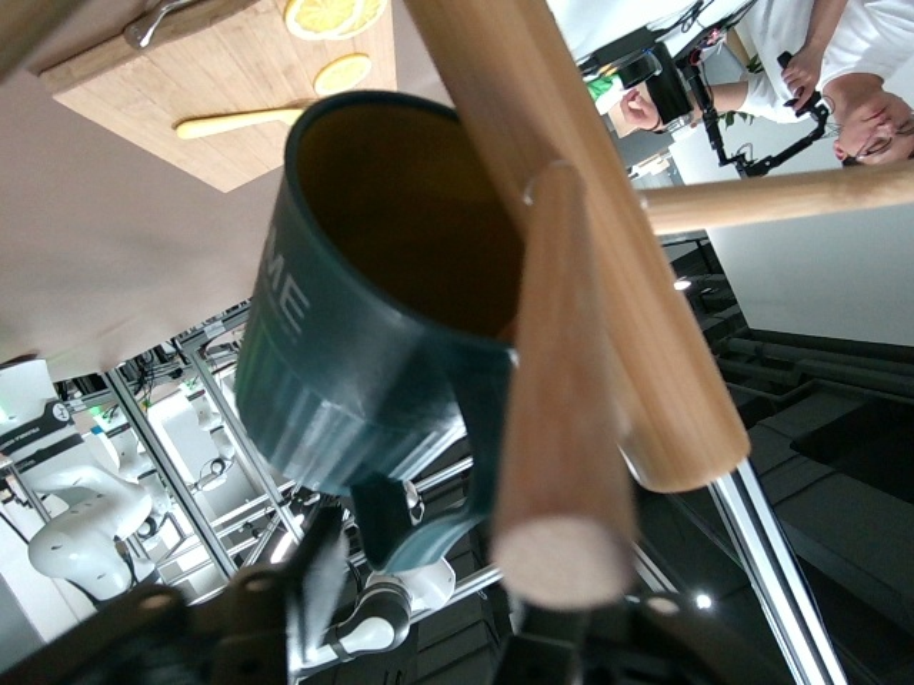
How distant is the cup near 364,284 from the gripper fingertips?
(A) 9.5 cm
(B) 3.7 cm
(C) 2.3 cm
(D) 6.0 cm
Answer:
A
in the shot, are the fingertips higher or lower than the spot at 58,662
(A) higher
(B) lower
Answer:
A
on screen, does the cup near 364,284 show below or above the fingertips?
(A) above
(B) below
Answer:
A
